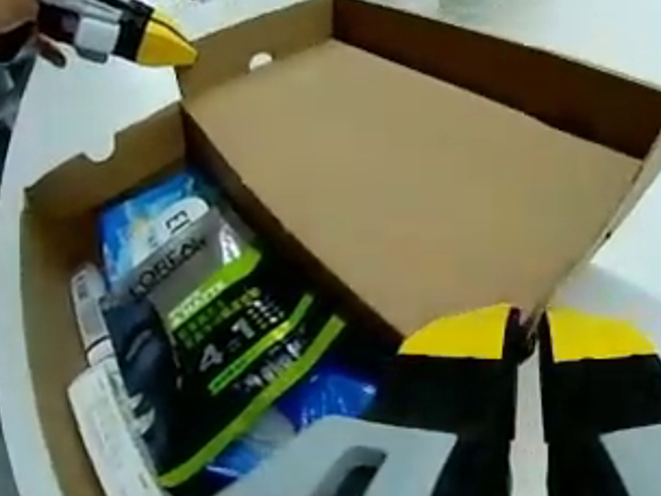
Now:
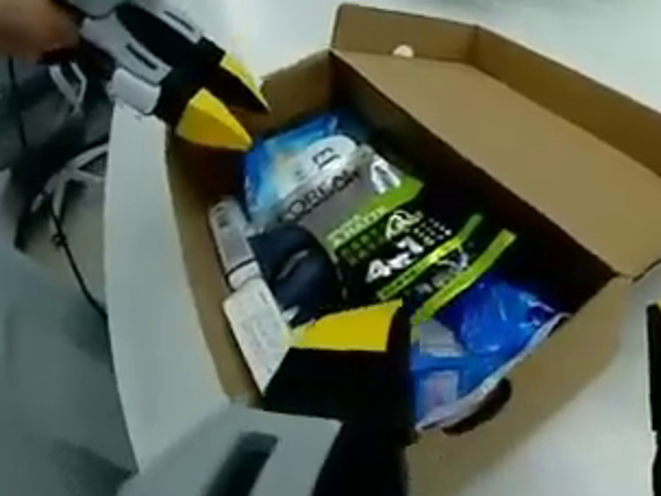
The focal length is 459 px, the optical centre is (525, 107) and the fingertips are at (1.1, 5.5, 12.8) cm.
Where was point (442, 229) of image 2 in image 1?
[276, 310]
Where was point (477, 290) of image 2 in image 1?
[310, 383]
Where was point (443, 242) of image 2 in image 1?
[275, 326]
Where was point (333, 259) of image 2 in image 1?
[172, 342]
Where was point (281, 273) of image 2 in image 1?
[128, 354]
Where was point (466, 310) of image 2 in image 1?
[303, 403]
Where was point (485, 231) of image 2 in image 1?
[316, 316]
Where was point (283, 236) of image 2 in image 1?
[133, 310]
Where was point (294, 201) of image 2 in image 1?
[144, 271]
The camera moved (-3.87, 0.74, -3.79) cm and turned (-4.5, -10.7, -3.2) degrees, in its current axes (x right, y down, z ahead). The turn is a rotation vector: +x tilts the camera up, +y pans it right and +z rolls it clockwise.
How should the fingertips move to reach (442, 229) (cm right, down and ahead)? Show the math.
In image 1: (276, 310)
Lens distortion: too large to triangulate
Estimated depth ≈ 23.1 cm
Right of the camera ≈ -4.3 cm
Down from the camera ≈ 6.4 cm
From the fingertips = (right, down, depth) - fingertips = (-4.3, 6.4, 23.1) - (1.1, 5.5, 12.8) = (-5.4, 0.9, 10.3) cm
Between the fingers? no
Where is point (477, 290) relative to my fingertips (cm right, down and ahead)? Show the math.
In image 1: (310, 383)
Lens distortion: too large to triangulate
Estimated depth ≈ 20.0 cm
Right of the camera ≈ -2.2 cm
Down from the camera ≈ 8.5 cm
From the fingertips = (right, down, depth) - fingertips = (-2.2, 8.5, 20.0) - (1.1, 5.5, 12.8) = (-3.3, 3.0, 7.2) cm
Between the fingers? no
